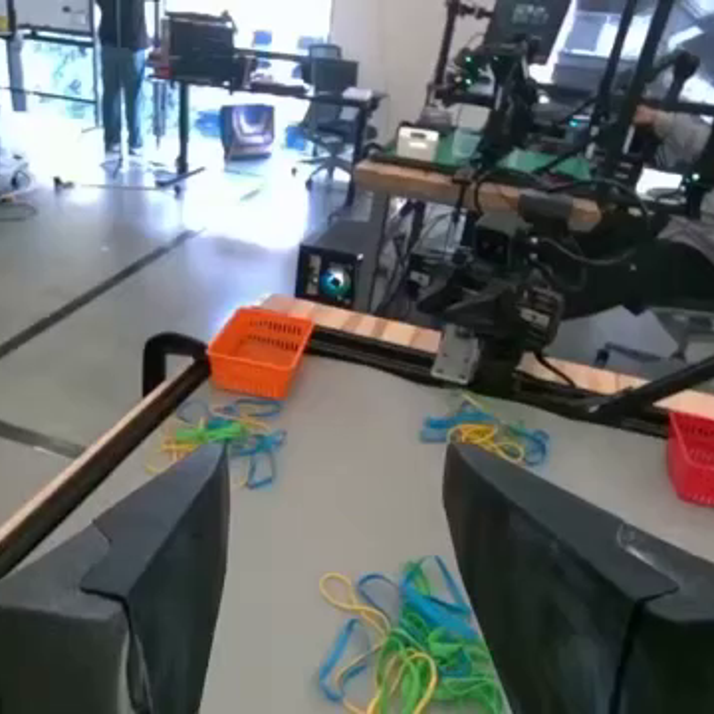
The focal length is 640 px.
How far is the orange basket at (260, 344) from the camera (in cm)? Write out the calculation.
Physical size ≈ 12.2 cm
Opposite edges: (212, 342), (297, 362)
Size in the image = √((297 − 212)² + (362 − 342)²) = 87 px
Distance = focal length × physical size ÷ size in the image = 640 × 12.2 ÷ 87 = 89.7 cm
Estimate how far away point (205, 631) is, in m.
0.088
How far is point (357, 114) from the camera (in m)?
3.815
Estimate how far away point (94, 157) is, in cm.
471.0
